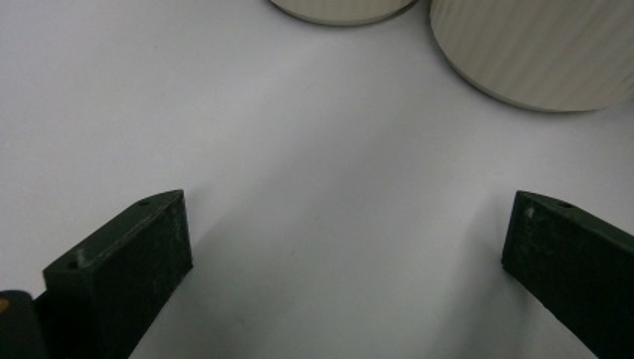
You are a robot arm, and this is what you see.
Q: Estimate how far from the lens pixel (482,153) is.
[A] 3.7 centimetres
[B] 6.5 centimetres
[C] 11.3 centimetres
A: C
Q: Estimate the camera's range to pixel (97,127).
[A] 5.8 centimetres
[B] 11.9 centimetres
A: B
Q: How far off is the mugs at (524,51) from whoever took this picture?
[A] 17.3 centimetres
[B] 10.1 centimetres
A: B
